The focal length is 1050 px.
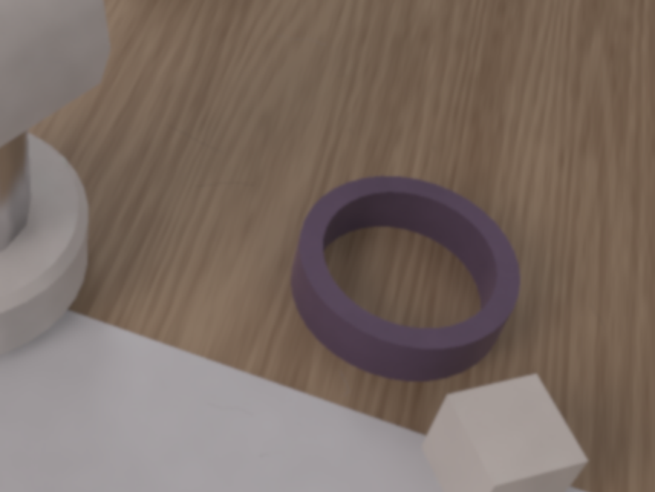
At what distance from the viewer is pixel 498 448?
0.386 meters

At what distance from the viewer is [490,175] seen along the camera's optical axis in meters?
0.537

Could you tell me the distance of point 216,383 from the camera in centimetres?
42.6

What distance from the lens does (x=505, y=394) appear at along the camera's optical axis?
1.318ft

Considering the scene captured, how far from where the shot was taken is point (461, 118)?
0.562 metres

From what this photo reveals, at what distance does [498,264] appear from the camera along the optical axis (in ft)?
1.527

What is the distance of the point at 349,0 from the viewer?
0.613 meters

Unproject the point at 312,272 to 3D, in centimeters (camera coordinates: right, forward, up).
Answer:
(-0.6, 44.3, -1.1)

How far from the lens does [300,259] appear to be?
448mm

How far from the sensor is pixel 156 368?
1.394 feet
